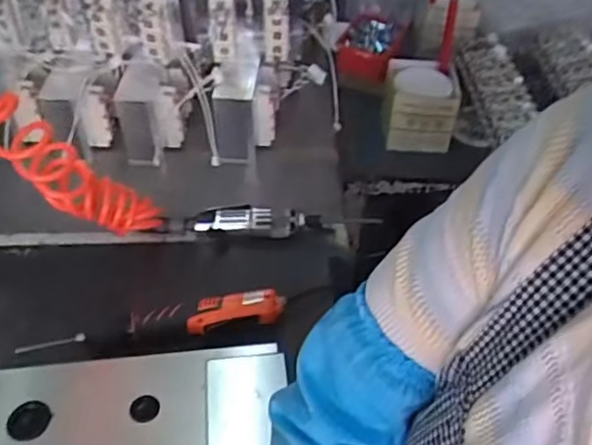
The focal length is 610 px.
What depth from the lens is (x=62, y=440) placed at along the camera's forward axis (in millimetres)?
626

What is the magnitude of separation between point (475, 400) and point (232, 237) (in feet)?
2.045

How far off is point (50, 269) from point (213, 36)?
1.458 feet

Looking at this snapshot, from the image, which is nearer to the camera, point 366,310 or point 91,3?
point 366,310

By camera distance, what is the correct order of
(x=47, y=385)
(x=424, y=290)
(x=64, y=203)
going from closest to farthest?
(x=424, y=290) < (x=47, y=385) < (x=64, y=203)

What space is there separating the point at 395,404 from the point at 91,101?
0.841 m

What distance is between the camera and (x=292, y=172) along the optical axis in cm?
111.6

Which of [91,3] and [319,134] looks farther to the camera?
[319,134]

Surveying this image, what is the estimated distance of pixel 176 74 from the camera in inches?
41.45

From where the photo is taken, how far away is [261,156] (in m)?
1.074

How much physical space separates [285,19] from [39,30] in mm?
438

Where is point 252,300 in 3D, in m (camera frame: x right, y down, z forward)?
(-0.055, 0.098, 0.769)

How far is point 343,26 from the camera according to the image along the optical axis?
3.991ft

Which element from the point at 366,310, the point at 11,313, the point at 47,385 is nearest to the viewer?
the point at 366,310

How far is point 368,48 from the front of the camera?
1.223 m

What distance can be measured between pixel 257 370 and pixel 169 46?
0.648 metres

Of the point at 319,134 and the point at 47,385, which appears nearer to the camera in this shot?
the point at 47,385

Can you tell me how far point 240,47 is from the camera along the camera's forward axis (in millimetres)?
1022

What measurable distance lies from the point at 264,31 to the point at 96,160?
1.202 ft

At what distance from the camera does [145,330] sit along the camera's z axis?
2.414 ft

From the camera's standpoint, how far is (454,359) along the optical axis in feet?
1.054

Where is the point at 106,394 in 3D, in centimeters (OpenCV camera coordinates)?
(-20.4, 18.5, 65.6)

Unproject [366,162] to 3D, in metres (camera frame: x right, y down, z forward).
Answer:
(0.127, -0.108, 1.101)
